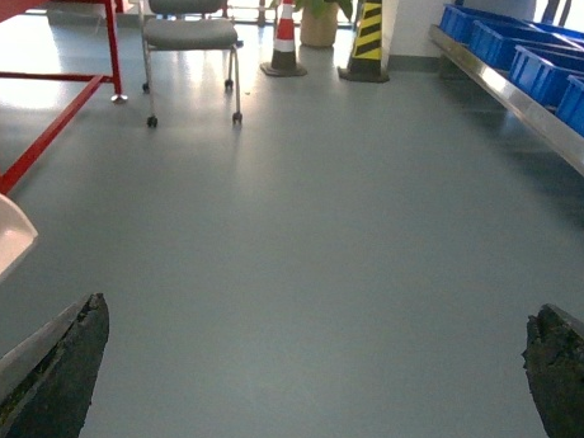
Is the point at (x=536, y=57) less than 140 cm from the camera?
Nope
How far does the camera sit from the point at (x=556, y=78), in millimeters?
Around 2147 mm.
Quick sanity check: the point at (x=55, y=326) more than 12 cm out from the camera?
Nope
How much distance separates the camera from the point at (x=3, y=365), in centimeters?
8.0 cm.
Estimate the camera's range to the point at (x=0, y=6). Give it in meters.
1.519 m or so.
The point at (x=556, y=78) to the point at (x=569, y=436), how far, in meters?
It's about 2.396 m.
